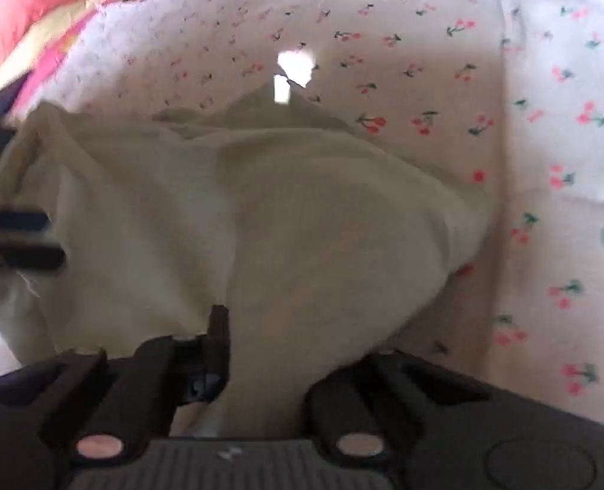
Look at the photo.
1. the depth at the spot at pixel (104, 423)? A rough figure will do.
59 millimeters
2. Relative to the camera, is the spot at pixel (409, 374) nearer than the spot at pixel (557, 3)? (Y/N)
Y
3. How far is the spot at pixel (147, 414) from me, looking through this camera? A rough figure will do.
63 millimeters
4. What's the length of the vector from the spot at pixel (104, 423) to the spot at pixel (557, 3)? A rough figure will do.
305 millimeters
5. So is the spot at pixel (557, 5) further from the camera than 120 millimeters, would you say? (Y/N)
Y
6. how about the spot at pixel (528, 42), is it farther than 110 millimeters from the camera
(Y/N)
Y
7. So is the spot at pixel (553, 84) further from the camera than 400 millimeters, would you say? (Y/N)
N
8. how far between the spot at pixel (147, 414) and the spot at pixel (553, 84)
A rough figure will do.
227 millimeters
